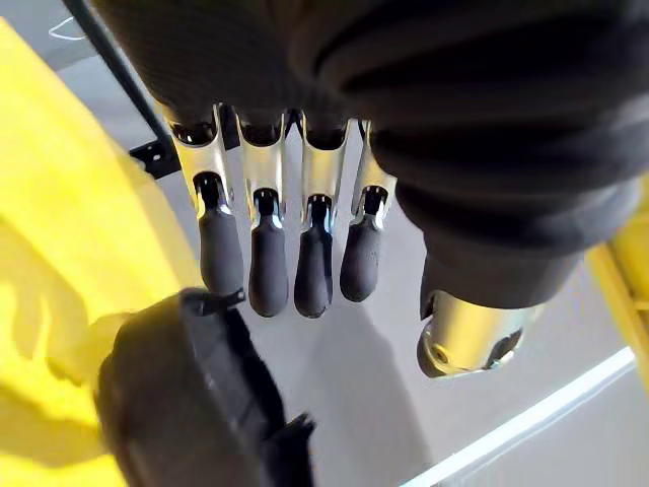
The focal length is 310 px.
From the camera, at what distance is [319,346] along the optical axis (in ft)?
2.18

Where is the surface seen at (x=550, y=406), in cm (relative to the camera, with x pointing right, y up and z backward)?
(46.2, -31.9, -64.5)

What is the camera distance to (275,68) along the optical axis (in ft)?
0.20

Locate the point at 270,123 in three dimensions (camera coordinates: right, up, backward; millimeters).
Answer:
(-21, 45, -105)

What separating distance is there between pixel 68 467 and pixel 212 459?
0.139 feet

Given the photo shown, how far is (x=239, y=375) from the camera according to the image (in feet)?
0.41

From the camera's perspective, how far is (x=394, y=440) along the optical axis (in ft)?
2.07

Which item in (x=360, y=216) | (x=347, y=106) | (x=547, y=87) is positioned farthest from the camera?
(x=360, y=216)

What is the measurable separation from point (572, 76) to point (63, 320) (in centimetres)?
16.0

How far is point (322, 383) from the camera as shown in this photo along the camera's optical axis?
0.65 metres

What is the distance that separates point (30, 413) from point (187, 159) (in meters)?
0.09

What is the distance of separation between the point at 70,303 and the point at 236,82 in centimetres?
11.7

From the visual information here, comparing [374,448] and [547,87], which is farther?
[374,448]

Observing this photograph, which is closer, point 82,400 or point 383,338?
point 82,400

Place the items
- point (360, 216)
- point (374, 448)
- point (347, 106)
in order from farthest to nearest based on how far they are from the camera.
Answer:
point (374, 448) → point (360, 216) → point (347, 106)

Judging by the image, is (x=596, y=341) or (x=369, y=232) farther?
(x=596, y=341)

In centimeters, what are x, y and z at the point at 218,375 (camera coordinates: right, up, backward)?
(-4.4, -4.7, -12.0)

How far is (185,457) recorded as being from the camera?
11.0cm

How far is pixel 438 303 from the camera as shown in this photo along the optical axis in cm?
9.1

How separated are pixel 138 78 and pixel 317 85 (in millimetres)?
503

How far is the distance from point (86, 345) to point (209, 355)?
0.05 metres

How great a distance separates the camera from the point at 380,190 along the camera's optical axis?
14.1 cm

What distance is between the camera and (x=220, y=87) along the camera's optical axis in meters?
0.07
